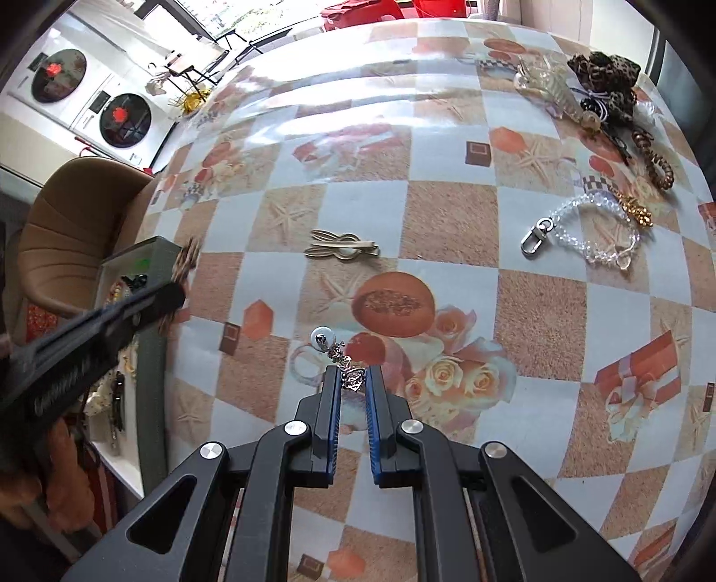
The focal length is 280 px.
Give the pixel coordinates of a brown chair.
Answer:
[66,224]

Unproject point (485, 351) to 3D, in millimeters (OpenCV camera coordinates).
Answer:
(79, 27, 146)

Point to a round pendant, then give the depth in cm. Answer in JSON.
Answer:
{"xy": [321, 335], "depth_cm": 17.8}

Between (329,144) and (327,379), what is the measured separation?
0.685 feet

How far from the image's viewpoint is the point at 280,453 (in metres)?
0.063

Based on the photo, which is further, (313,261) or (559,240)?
(313,261)

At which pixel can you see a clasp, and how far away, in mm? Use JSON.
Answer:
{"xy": [533, 241], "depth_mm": 146}

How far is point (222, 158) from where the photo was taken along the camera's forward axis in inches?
10.85

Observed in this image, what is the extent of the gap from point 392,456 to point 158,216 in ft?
1.321

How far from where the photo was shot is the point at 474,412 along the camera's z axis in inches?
5.52

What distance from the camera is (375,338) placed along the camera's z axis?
0.170 m

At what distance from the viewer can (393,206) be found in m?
0.185

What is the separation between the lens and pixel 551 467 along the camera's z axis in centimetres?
11.4

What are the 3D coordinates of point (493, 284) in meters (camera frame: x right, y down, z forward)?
(0.087, -0.013, 0.152)

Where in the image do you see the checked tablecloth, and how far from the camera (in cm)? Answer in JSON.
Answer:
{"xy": [448, 216], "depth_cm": 17.0}

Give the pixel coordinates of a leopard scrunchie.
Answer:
(604, 72)

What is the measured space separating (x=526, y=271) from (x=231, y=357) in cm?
22.3

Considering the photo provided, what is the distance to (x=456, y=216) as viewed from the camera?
0.551ft

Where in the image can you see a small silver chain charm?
(341,363)

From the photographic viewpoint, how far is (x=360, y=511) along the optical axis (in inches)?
5.77

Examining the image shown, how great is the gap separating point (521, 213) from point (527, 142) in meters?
0.074

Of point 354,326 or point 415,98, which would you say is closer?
point 354,326

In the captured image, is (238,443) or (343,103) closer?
(238,443)
